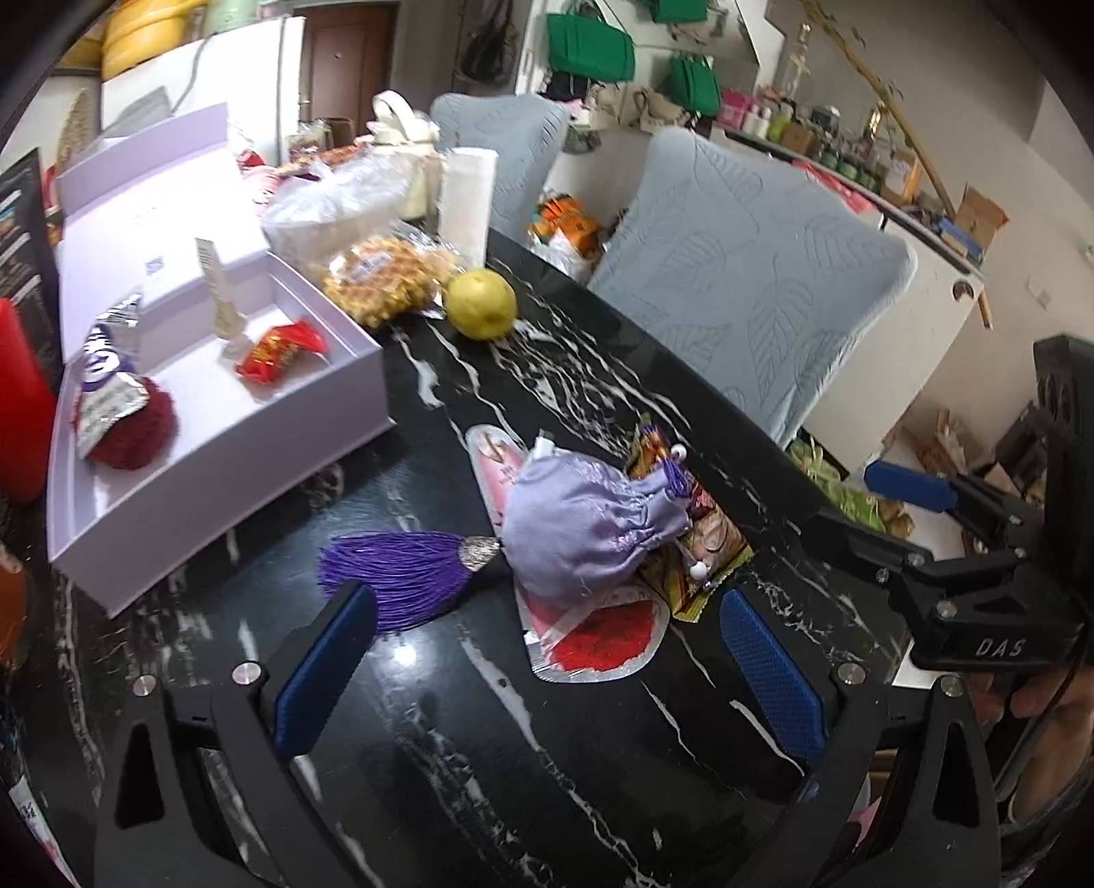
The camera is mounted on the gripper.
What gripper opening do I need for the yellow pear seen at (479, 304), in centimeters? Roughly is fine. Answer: 5
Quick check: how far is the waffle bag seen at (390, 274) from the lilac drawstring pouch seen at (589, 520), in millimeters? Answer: 262
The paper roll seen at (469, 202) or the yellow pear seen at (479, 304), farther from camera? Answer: paper roll
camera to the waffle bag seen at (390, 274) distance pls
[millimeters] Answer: 293
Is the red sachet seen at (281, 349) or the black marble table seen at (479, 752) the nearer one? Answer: black marble table
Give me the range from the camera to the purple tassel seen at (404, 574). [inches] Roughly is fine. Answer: 7
